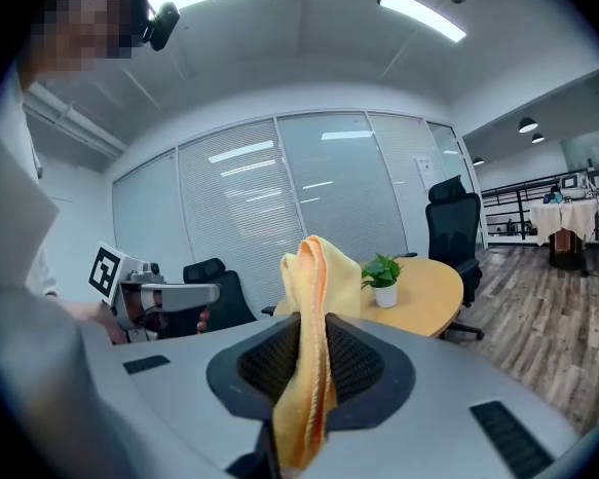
| camera-to-point (453,200) distance (m) | 0.83 |
| Euclidean point (431,151)–point (259,179) (m) | 2.38 |
| camera-nearest of point (431,151) and point (214,257) | point (214,257) |
| point (259,179) distance to camera (m) | 1.41 |
| distance camera to point (198,194) (m) | 1.36 |
| camera depth of point (412,104) (m) | 1.59 |
| estimated depth of point (366,236) (m) | 1.51 |
| spatial distance point (453,200) to point (198,194) (m) | 2.20 |
